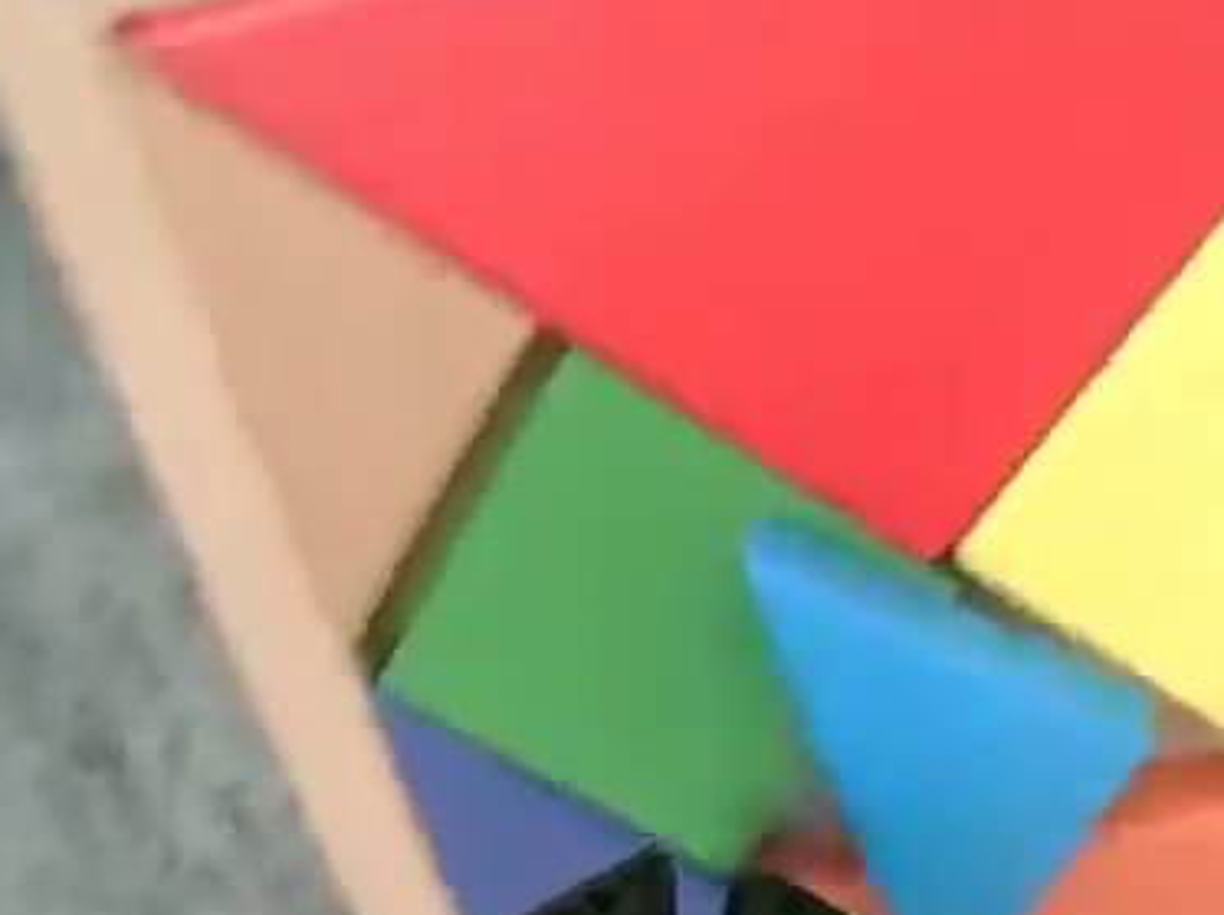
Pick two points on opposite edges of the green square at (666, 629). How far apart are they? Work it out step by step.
Real size ≈ 3.3 cm
Endpoints: (452, 506), (793, 702)
Apparent size = √((793 - 452)² + (702 - 506)²) = 393 px
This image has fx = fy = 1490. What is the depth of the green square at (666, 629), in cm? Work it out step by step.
Distance from the camera = focal length · real size / apparent size = 1490 · 3.3 / 393 = 12.5 cm
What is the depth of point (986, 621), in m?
0.120
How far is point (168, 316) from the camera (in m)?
0.116
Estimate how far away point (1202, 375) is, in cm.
10.8
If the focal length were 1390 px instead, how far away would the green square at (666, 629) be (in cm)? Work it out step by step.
Distance from the camera = focal length · real size / apparent size = 1390 · 3.3 / 393 = 11.7 cm
